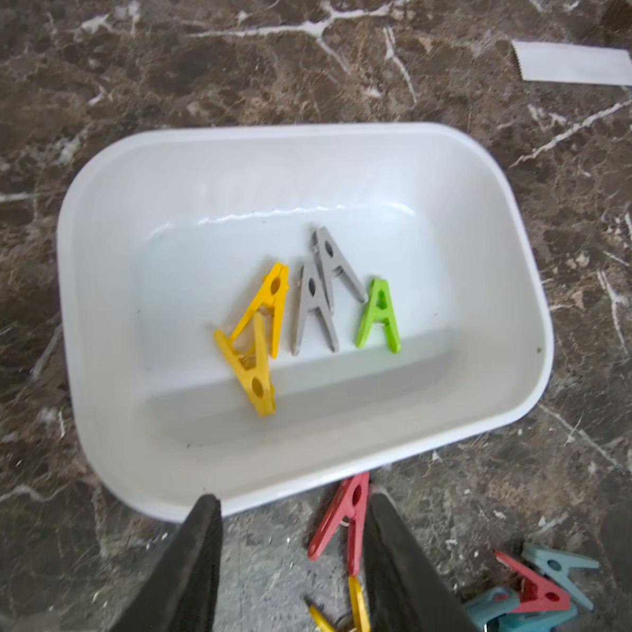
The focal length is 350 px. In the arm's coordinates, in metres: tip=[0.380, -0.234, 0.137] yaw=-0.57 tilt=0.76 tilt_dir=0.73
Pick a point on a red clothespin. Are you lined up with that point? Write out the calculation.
Red clothespin: pixel (343, 520)
Going straight down, the gripper lands at: (256, 476)
Error right in the image ≈ 0.062 m
Error up in the image ≈ -0.033 m
Image right, in the arm's axes = (cos(yaw), sin(yaw)) = (cos(-0.57), sin(-0.57)) = (0.842, -0.540)
Image up, in the arm's axes = (-sin(yaw), cos(yaw)) = (0.540, 0.842)
Move = error right * image right + error up * image up = 0.062 * (0.842, -0.540) + (-0.033) * (0.540, 0.842) = (0.034, -0.061) m
Goal = tip + move = (0.380, -0.234) + (0.034, -0.061) = (0.414, -0.295) m
Distance to move = sqrt(0.034^2 + (-0.061)^2) = 0.070 m
Lined up (within 0.02 m)? 0.070 >= 0.02, so no
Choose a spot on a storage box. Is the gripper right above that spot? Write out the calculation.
Storage box: pixel (284, 130)
Going straight down, the gripper lands at: (256, 476)
Error right in the image ≈ 0.008 m
Error up in the image ≈ 0.157 m
Image right, in the arm's axes = (cos(yaw), sin(yaw)) = (cos(-0.57), sin(-0.57)) = (0.842, -0.540)
Image up, in the arm's axes = (-sin(yaw), cos(yaw)) = (0.540, 0.842)
Move = error right * image right + error up * image up = 0.008 * (0.842, -0.540) + 0.157 * (0.540, 0.842) = (0.092, 0.128) m
Goal = tip + move = (0.380, -0.234) + (0.092, 0.128) = (0.472, -0.106) m
Distance to move = sqrt(0.092^2 + 0.128^2) = 0.158 m
Lined up (within 0.02 m)? 0.158 >= 0.02, so no
